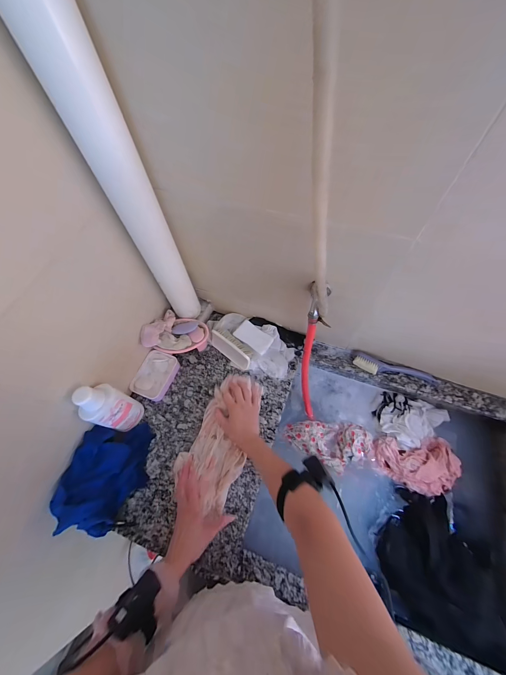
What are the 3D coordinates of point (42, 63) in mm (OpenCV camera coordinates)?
(-233, -303, 285)

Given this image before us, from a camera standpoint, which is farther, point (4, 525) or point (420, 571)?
point (420, 571)

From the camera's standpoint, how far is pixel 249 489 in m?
0.600

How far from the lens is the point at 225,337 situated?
0.704m

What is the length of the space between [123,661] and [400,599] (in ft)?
1.896

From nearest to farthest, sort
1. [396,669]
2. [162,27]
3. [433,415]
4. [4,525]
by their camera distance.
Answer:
[396,669] < [162,27] < [4,525] < [433,415]

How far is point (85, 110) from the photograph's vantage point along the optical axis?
0.331m

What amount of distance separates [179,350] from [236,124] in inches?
19.71

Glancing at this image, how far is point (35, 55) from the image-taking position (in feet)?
0.914

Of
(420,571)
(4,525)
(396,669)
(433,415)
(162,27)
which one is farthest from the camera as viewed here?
(433,415)

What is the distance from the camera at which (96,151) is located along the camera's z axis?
1.214 ft

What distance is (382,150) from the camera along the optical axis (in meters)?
0.362

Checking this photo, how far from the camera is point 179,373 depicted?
72.9 cm

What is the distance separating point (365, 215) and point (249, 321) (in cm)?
43.0

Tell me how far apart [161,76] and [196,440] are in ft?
2.207

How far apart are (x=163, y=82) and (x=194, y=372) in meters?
0.589

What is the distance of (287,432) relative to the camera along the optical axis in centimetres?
75.5

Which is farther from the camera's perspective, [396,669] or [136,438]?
[136,438]

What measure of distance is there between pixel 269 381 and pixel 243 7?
2.201 feet

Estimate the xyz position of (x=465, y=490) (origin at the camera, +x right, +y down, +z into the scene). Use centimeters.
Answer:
(59.6, 42.9, 72.3)

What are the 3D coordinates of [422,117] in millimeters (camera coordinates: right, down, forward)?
(216, -281, 329)

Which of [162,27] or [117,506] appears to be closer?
[162,27]

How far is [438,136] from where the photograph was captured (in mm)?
318
